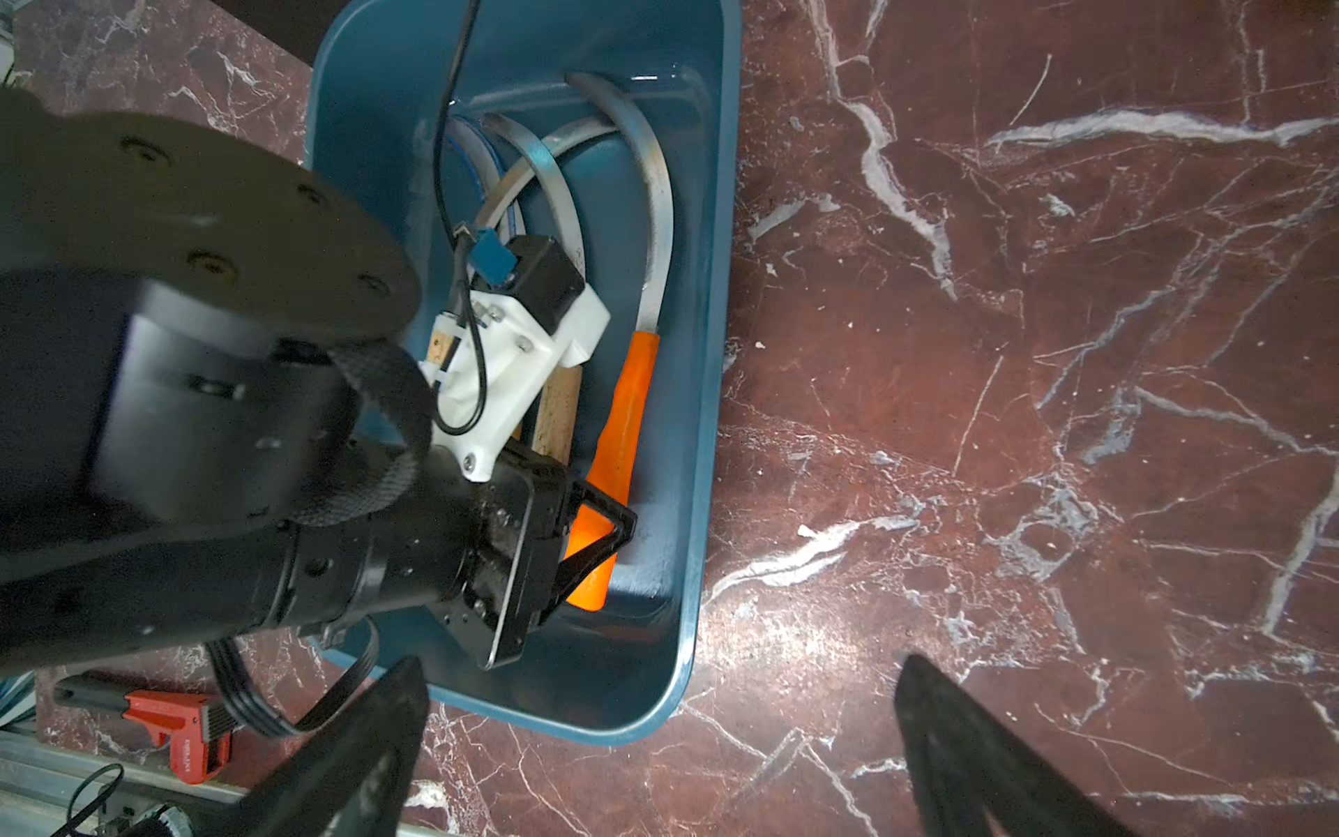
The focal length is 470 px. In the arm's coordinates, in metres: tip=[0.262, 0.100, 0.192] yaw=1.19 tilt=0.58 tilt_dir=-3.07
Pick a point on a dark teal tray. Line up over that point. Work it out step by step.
Dark teal tray: at (706, 434)
Where the gripper would land: (747, 526)
Error right in the image ≈ -0.011 m
Error up in the image ≈ 0.048 m
Image right, in the arm's axes = (cos(yaw), sin(yaw)) = (cos(1.19), sin(1.19)) = (0.372, 0.928)
Image up, in the arm's axes = (-sin(yaw), cos(yaw)) = (-0.928, 0.372)
Move = error right * image right + error up * image up = -0.011 * (0.372, 0.928) + 0.048 * (-0.928, 0.372) = (-0.049, 0.008) m
New position = tip + move = (0.262, 0.100) + (-0.049, 0.008) = (0.213, 0.108) m
Distance to move = sqrt((-0.049)^2 + 0.008^2) = 0.050 m
Already lined up (within 0.02 m)? 0.050 >= 0.02, so no
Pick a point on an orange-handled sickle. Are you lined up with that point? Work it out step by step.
Orange-handled sickle: at (626, 420)
Where the gripper would land: (747, 526)
Error right in the image ≈ -0.064 m
Error up in the image ≈ 0.056 m
Image right, in the arm's axes = (cos(yaw), sin(yaw)) = (cos(1.19), sin(1.19)) = (0.372, 0.928)
Image up, in the arm's axes = (-sin(yaw), cos(yaw)) = (-0.928, 0.372)
Move = error right * image right + error up * image up = -0.064 * (0.372, 0.928) + 0.056 * (-0.928, 0.372) = (-0.076, -0.039) m
New position = tip + move = (0.262, 0.100) + (-0.076, -0.039) = (0.186, 0.061) m
Distance to move = sqrt((-0.076)^2 + (-0.039)^2) = 0.085 m
Lined up (within 0.02 m)? 0.085 >= 0.02, so no
